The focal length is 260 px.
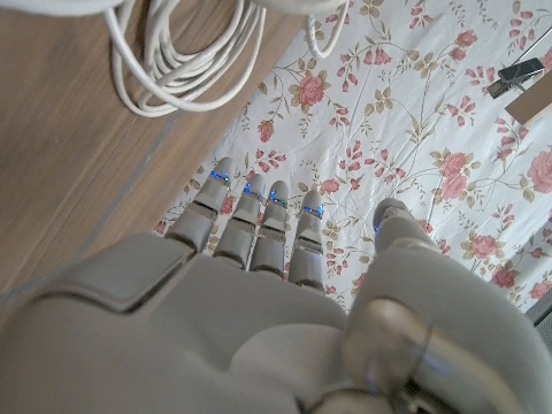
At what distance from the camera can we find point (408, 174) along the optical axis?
59.3 cm

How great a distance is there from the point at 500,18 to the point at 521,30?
0.166 ft

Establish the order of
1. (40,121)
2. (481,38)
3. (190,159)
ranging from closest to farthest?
(40,121) < (190,159) < (481,38)

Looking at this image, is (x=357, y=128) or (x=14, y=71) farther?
(x=357, y=128)

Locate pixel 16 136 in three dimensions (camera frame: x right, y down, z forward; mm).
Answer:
(-146, -37, 148)

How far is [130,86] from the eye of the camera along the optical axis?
0.20 metres

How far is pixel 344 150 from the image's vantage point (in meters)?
0.59

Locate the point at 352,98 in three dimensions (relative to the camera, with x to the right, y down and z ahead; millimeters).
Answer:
(169, -220, 567)

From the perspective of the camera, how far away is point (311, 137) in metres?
0.58

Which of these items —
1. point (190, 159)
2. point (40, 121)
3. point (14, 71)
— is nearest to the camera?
point (14, 71)

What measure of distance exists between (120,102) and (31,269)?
0.18 m

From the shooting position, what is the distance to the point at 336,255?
632 millimetres

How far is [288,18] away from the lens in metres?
0.42

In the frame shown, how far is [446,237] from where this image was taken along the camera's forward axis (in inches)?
24.19

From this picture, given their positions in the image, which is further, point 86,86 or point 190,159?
point 190,159

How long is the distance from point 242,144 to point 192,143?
17.9cm

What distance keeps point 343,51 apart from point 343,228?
361mm

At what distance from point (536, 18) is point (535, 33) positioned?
0.084 ft

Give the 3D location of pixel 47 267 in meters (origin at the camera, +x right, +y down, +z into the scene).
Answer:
(-0.244, 0.060, 0.276)

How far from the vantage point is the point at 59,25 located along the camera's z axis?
12.9 centimetres

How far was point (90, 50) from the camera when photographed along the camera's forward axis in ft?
0.50

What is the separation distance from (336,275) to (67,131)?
1.931 feet

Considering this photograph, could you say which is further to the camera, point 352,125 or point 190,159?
point 352,125
